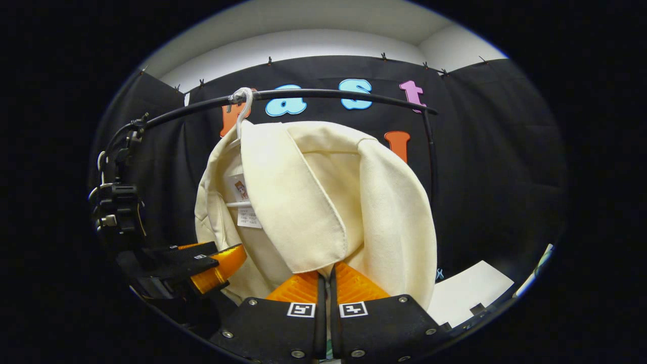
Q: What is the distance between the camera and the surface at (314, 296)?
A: 8.1 cm.
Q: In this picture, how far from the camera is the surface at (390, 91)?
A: It's about 80.0 cm away.
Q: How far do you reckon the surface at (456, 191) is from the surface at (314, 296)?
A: That's roughly 128.5 cm.
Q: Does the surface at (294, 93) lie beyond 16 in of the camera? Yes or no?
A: no
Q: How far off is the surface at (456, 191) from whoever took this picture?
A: 90.0 cm or so.
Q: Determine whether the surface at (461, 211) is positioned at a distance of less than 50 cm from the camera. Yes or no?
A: no
